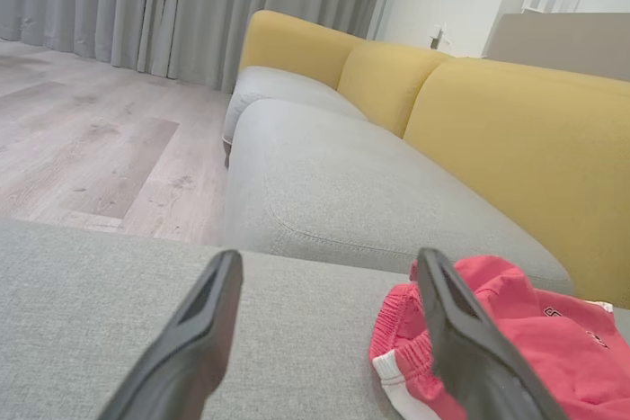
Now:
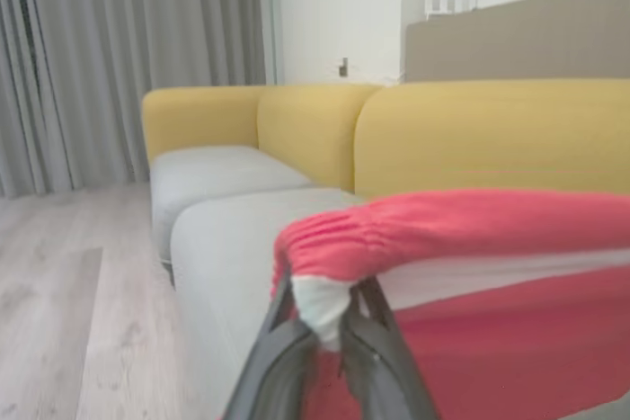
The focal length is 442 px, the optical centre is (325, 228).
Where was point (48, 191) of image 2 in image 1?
[146, 70]
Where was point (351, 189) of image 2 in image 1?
[400, 135]
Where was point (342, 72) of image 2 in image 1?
[434, 44]
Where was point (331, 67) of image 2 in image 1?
[425, 37]
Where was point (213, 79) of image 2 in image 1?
[320, 18]
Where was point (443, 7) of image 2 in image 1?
[541, 6]
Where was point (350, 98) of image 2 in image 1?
[428, 59]
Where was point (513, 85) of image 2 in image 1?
[557, 72]
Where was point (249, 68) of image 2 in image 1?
[355, 18]
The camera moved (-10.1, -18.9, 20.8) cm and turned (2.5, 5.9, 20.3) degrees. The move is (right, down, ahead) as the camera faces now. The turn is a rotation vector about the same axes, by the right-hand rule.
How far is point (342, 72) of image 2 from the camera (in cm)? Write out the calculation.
In image 1: (434, 44)
Lens distortion: small
Without the rotation = (434, 44) rotated by (-2.5, -5.9, -20.3) degrees = (322, 50)
Shift in y = 50 − 72 = -22 px
Pixels from centre = 50 − 228 = -178 px
Depth = (focal length × move down − pixels from centre × move ahead) ÷ shift = (442 × (-18.9) − (-178) × 20.8) ÷ (-22) = (-8353.8 − (-3702.4)) ÷ (-22) = -4651.4 ÷ (-22) = 211.4 cm
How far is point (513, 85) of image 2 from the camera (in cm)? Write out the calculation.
In image 1: (557, 72)
Lens distortion: small
Without the rotation = (557, 72) rotated by (-2.5, -5.9, -20.3) degrees = (439, 40)
Shift in x = 439 − 513 = -74 px
Pixels from centre = 439 − 325 = 114 px
Depth = (focal length × move right − pixels from centre × move ahead) ÷ shift = (442 × (-10.1) − 114 × 20.8) ÷ (-74) = (-4464.2 − 2371.2) ÷ (-74) = -6835.4 ÷ (-74) = 92.4 cm
